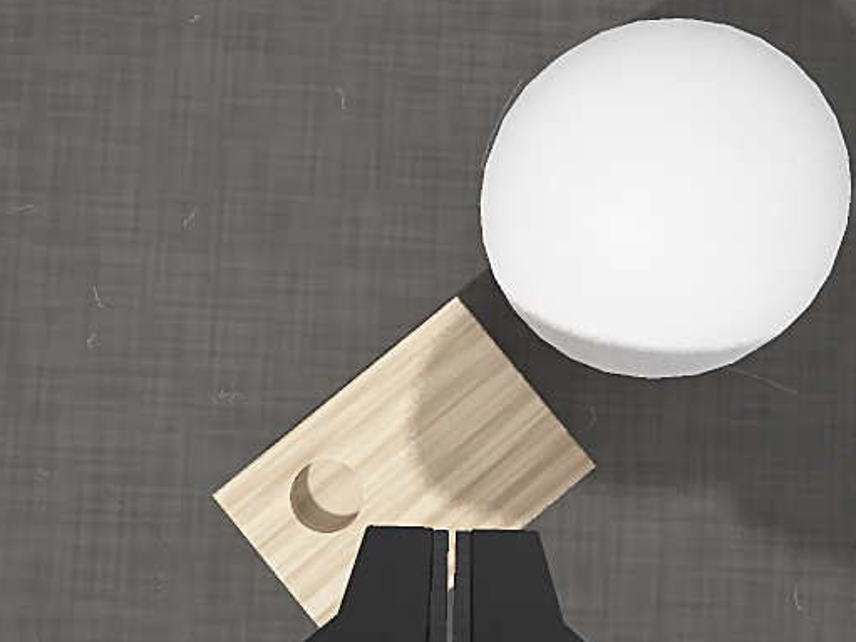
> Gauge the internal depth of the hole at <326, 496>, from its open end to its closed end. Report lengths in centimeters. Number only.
0.5
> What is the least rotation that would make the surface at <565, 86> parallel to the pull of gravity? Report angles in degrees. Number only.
39
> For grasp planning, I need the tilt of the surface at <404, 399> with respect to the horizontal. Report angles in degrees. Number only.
0
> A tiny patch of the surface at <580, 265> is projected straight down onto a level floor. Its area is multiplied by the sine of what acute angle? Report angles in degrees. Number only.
40
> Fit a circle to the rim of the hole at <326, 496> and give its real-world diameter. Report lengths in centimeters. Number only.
1.6
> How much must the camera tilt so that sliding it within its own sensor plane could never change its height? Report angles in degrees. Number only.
4
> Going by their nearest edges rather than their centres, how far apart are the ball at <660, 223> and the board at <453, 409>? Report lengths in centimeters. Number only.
1.0
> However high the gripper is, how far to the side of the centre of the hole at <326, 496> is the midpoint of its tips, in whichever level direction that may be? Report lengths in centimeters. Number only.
2.4
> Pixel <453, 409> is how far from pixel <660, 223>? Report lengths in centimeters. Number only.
6.6
